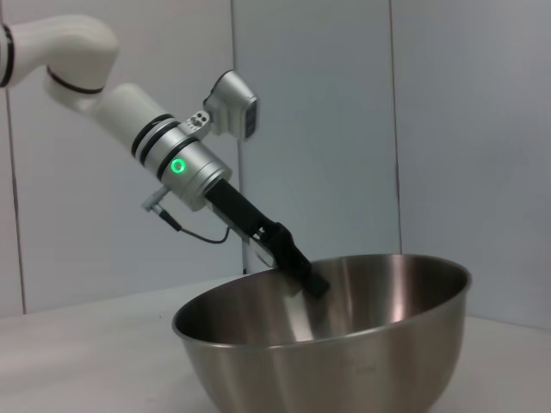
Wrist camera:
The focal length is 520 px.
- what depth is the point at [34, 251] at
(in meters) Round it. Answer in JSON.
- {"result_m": 0.85}
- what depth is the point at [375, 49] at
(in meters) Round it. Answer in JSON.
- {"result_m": 0.78}
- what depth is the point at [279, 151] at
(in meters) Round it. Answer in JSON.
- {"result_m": 1.00}
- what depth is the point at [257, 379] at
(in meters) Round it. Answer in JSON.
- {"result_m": 0.31}
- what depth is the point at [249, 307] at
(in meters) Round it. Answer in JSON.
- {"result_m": 0.49}
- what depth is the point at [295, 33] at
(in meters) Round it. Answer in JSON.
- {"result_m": 0.93}
